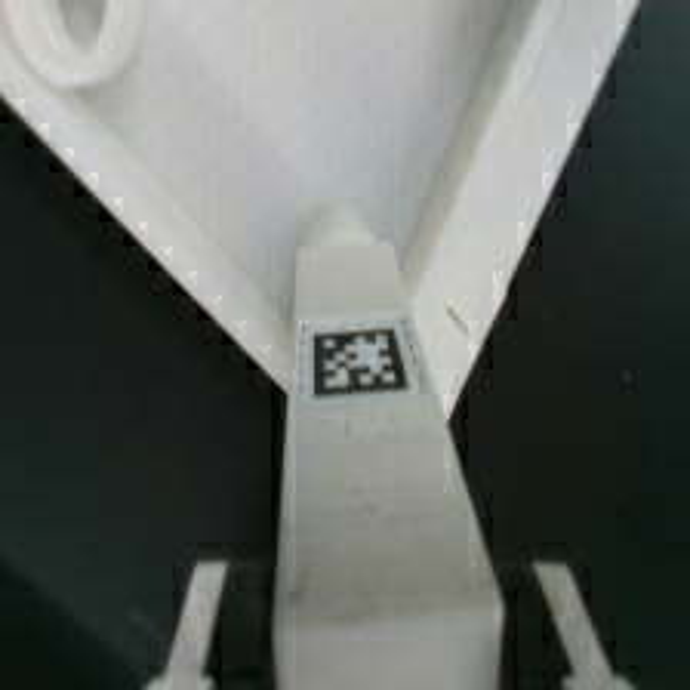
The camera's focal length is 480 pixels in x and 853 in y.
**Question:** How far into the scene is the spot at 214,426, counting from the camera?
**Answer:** 20.2 centimetres.

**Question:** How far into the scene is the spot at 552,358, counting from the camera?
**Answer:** 21.8 centimetres.

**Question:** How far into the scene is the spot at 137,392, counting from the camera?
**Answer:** 19.5 centimetres.

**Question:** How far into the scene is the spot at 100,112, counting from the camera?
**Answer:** 17.4 centimetres.

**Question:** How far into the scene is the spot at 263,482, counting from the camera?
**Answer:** 20.9 centimetres.

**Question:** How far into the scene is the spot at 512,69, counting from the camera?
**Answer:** 16.6 centimetres.

